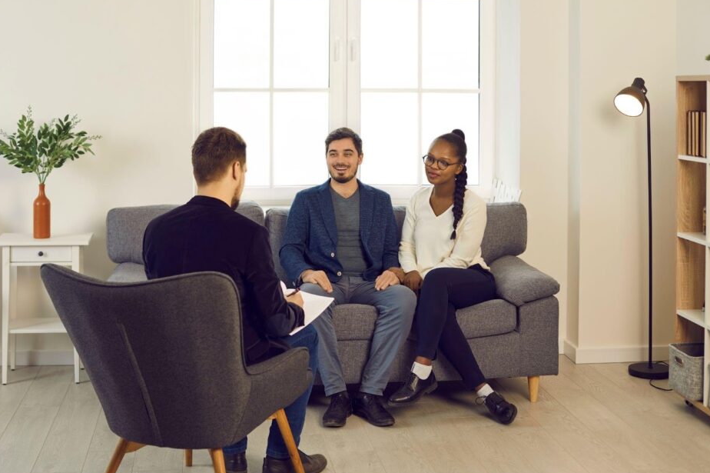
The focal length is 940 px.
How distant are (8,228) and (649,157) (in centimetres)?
332

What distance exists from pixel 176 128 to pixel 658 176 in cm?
255

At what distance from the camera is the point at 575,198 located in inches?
197

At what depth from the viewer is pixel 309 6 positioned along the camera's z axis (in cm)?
515

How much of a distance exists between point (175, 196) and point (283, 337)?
2.11 meters

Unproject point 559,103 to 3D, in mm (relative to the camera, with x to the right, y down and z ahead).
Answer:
(1098, -715, 5094)

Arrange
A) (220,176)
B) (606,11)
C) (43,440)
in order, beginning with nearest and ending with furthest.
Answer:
1. (220,176)
2. (43,440)
3. (606,11)

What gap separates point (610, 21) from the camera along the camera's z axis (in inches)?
192

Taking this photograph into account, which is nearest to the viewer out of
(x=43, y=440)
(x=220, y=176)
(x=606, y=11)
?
(x=220, y=176)

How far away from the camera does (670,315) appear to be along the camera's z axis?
16.6 ft

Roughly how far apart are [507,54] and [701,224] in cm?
158

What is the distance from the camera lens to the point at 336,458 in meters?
3.60

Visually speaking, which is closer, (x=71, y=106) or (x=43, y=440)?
(x=43, y=440)

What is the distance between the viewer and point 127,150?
195 inches

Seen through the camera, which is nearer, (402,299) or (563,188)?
(402,299)

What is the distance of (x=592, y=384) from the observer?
4.57 meters

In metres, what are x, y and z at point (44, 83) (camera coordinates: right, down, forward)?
(-1.61, -0.79, 4.89)

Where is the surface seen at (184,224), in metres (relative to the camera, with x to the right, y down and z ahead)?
(-0.52, -0.04, 2.88)

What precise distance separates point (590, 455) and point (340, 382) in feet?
3.58

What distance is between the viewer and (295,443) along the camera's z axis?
334cm

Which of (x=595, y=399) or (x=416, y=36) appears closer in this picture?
(x=595, y=399)

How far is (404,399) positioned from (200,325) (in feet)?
5.39

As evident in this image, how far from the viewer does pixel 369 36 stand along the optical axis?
5.22m
